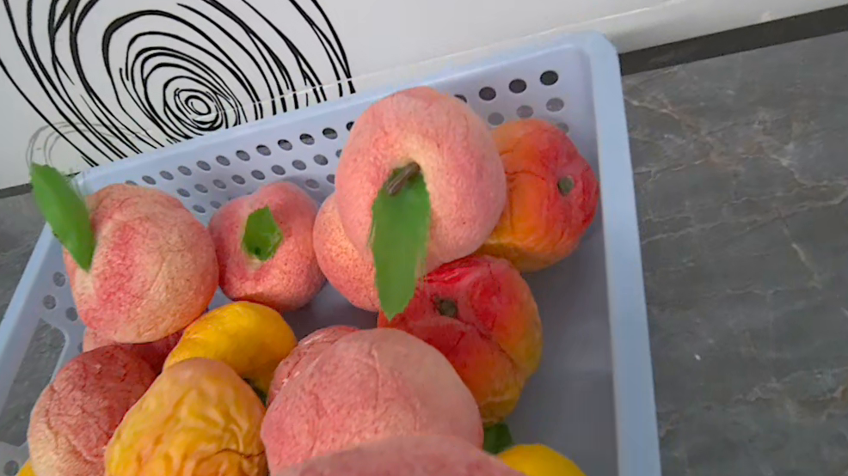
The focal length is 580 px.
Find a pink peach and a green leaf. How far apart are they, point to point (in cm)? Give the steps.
Pink peach: pixel (144, 292), depth ≈ 26.7 cm
Green leaf: pixel (58, 199), depth ≈ 24.9 cm
Offset in the image plane ≈ 4.7 cm
Depth offset = 26.7 − 24.9 = 1.8 cm
Distance = √(offset in the image plane² + depth offset²) = √(4.7² + 1.8²) = 5.0 cm
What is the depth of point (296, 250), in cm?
30.8
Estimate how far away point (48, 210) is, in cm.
25.0
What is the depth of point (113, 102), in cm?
51.0
